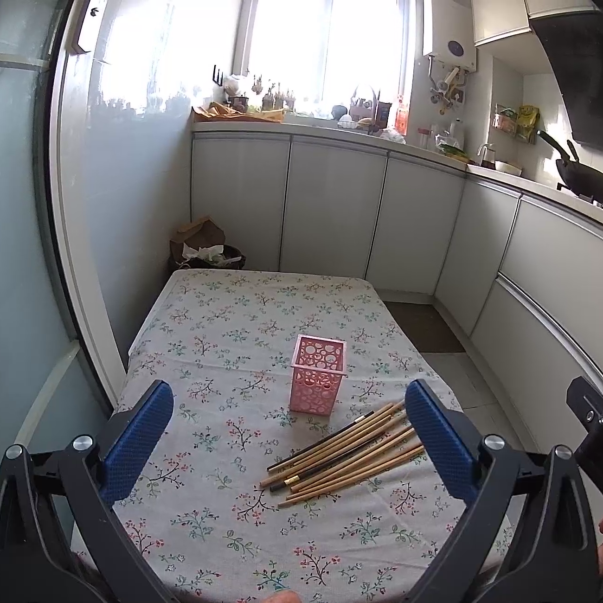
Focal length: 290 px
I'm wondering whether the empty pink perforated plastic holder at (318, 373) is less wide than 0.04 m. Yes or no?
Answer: no
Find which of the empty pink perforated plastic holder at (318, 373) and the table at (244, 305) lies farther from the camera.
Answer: Probably the table.
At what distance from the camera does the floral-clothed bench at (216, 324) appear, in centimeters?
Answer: I'd say 59.7 cm.
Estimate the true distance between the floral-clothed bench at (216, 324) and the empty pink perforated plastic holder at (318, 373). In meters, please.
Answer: Roughly 0.297 m.
